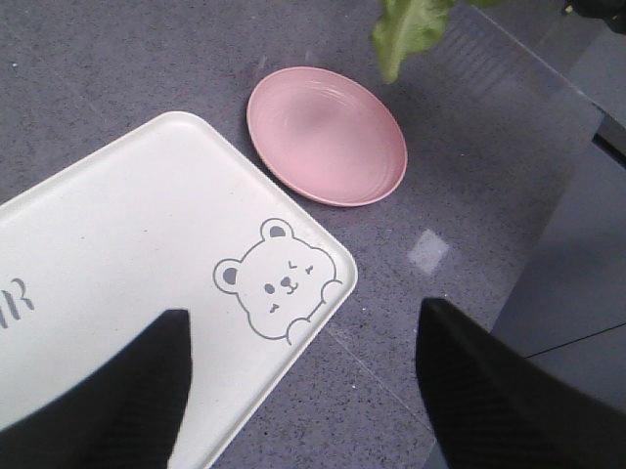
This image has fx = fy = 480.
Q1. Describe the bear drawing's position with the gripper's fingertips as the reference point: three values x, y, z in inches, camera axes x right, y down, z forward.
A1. (-0.9, 1.5, 13.7)

